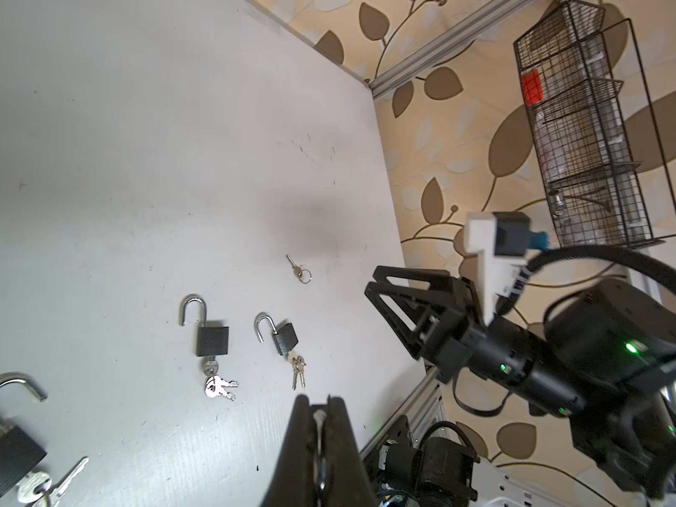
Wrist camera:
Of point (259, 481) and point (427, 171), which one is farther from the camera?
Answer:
Point (427, 171)
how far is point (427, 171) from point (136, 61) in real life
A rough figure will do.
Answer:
Approx. 644 millimetres
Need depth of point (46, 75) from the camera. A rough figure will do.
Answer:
Approx. 230 millimetres
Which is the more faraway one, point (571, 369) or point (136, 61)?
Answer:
Point (136, 61)
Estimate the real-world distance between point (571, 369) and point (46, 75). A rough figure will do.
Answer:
Approx. 502 millimetres
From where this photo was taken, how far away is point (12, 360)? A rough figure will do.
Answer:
Approx. 189 millimetres
